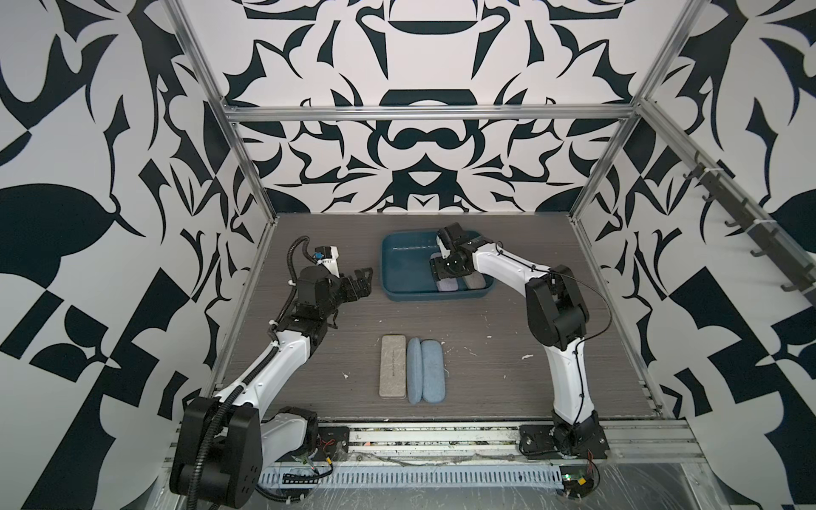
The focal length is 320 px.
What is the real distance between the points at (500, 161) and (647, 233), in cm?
48.7
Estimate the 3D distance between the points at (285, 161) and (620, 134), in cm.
107.6
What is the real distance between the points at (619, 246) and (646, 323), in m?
0.245
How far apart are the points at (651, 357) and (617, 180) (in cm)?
54.6
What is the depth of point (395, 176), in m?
1.146
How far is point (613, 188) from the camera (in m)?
1.069
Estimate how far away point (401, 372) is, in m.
0.833
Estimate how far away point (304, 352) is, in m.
0.587
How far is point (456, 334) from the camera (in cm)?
93.1
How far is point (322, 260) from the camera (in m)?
0.739
